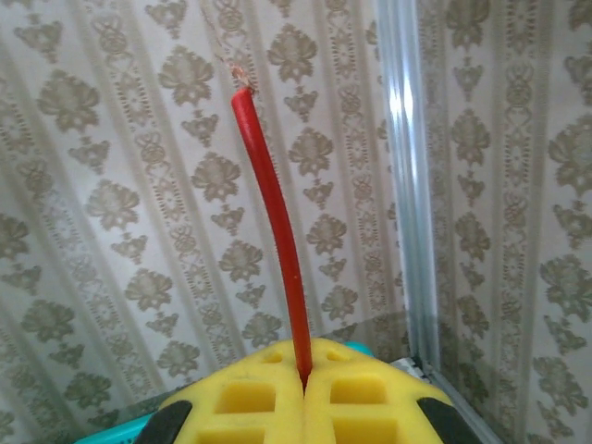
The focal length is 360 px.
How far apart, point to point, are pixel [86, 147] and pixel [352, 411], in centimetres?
49.1
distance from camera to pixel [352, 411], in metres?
0.061
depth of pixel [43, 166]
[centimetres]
44.2
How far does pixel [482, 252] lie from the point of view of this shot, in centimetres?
47.6
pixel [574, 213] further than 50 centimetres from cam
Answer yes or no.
no
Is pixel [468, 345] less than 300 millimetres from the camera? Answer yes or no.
no
